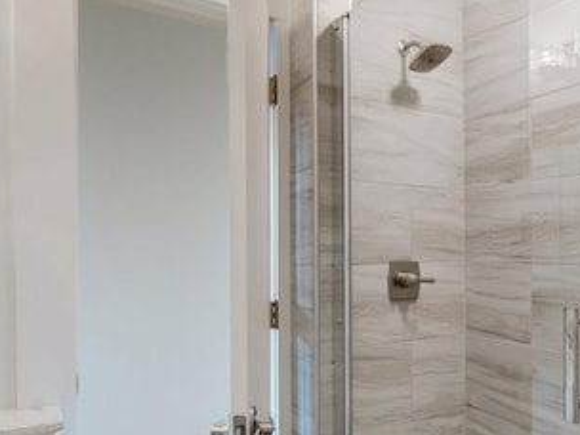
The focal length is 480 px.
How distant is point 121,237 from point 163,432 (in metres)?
1.03

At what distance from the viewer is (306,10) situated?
56.4 inches

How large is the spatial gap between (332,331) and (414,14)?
100 cm

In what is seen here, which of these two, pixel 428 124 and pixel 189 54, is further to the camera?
pixel 189 54

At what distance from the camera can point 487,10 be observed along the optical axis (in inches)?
66.5

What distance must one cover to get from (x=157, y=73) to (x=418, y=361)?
1.83 metres

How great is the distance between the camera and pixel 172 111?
250cm

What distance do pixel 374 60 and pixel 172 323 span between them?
1.62 meters

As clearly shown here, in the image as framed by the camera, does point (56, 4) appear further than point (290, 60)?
No

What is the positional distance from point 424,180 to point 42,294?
1.19 m

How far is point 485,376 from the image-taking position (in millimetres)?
1688

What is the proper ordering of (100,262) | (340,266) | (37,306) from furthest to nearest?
(100,262) > (340,266) > (37,306)

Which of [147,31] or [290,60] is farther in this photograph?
[147,31]

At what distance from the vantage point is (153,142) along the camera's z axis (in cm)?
243

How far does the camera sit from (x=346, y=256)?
1.42 m

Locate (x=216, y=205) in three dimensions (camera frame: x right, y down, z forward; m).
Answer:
(-0.42, -0.06, 2.63)

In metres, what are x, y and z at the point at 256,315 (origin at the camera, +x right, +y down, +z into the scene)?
(-0.08, 0.22, 1.06)

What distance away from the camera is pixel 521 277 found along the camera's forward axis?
1.62 metres

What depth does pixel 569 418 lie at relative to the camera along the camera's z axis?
1.41 metres

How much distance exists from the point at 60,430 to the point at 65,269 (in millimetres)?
399

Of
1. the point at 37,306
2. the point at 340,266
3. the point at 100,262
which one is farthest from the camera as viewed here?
the point at 100,262

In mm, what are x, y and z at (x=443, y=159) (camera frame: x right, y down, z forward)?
(460, -177, 1674)

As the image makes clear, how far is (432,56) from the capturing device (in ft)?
5.40
